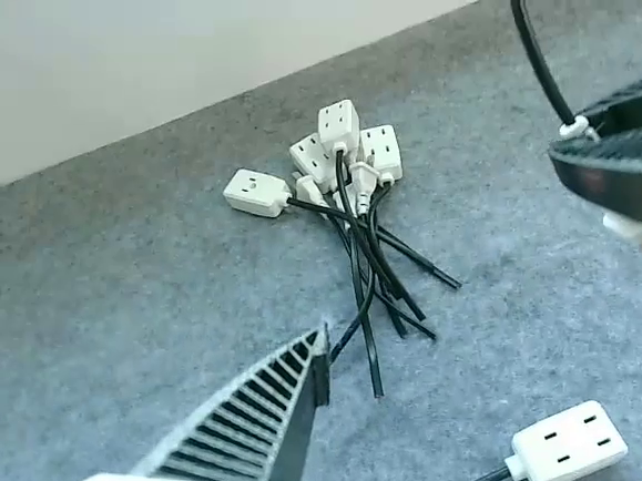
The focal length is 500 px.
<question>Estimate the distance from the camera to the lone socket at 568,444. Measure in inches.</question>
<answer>10 in</answer>
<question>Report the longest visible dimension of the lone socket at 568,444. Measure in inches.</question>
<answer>2 in</answer>
